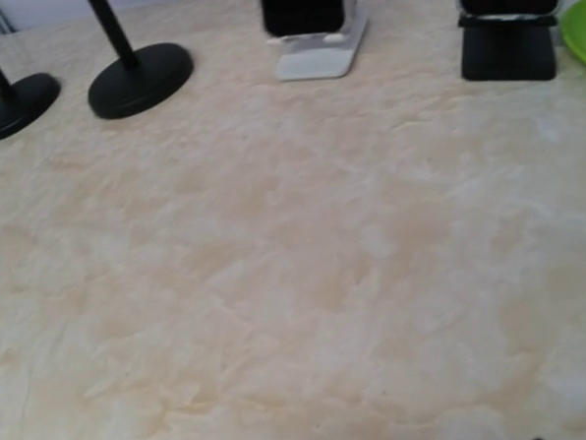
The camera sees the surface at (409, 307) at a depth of 10 inches.
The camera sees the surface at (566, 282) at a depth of 9 inches.
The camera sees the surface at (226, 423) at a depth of 9 inches.
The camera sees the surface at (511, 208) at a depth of 11 inches.
